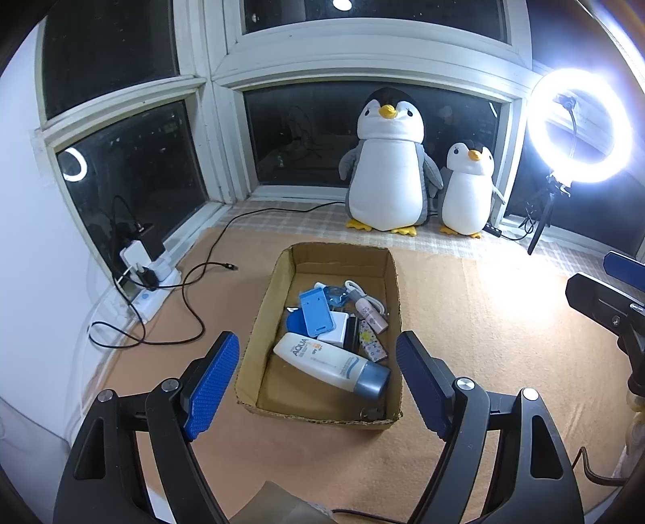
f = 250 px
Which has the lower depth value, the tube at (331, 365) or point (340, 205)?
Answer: I'd say the tube at (331, 365).
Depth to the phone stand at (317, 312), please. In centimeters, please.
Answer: The camera is 33.6 cm from the phone stand at (317, 312).
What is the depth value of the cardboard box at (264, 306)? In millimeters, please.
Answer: Roughly 311 mm from the viewpoint.
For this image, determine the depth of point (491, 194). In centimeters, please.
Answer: It's about 42.1 cm away.
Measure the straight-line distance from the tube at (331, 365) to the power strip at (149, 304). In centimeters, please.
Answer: About 33.7 cm.
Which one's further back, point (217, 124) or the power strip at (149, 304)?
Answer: Point (217, 124), it's more distant.
